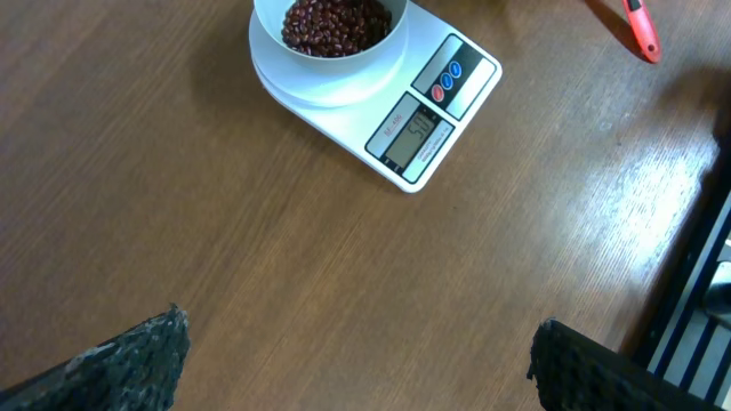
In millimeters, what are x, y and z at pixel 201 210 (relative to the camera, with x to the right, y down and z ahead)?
(-150, 4, 338)

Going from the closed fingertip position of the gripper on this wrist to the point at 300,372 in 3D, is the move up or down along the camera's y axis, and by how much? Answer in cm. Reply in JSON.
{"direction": "down", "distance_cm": 10.6}

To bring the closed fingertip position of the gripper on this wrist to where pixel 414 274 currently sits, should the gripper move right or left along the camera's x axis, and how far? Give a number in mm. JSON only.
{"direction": "right", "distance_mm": 43}

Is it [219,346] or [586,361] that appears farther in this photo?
[219,346]

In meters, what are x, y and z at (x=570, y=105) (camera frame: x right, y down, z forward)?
(0.196, -0.097, 0.355)

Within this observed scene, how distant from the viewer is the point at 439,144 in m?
0.33

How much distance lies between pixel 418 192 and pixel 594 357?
0.27 meters

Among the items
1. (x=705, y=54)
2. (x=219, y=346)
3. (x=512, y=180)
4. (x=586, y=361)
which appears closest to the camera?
(x=586, y=361)

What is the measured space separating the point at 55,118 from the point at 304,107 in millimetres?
250

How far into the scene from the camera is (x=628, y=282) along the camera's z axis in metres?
0.32

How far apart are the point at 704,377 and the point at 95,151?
56.1 centimetres

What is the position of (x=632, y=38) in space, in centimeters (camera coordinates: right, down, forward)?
(26.7, -16.8, 36.8)

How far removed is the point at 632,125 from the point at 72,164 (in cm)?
53.4

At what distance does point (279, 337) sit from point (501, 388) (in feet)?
0.63

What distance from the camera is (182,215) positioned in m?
0.34

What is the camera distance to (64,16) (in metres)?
0.38

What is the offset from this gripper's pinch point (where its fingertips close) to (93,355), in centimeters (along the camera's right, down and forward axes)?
(-5.0, -0.6, -2.7)

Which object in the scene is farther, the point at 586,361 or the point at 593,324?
the point at 593,324

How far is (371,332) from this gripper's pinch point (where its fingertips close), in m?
0.23

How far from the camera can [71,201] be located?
0.34 m

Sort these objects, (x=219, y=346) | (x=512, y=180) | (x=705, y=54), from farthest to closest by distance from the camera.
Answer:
(x=705, y=54), (x=512, y=180), (x=219, y=346)

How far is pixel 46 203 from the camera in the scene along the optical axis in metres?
0.34

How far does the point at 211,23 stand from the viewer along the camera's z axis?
37.5cm

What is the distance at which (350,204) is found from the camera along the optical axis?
33.7 cm

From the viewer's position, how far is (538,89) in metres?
0.36

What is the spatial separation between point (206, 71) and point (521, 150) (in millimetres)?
315
